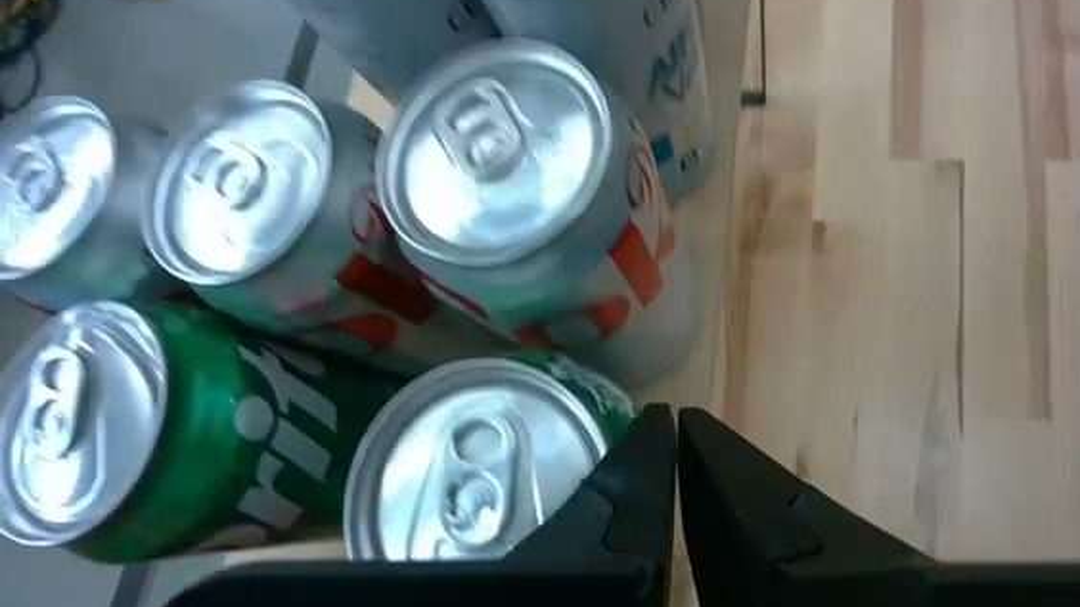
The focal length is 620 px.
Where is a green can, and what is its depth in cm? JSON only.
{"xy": [184, 426], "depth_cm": 14.1}
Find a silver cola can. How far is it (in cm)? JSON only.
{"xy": [521, 190], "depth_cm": 13.0}
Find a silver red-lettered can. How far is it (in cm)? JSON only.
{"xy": [265, 228], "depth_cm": 14.5}
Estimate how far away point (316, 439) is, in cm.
17.3
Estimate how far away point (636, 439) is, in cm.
8.9
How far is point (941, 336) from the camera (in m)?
0.350
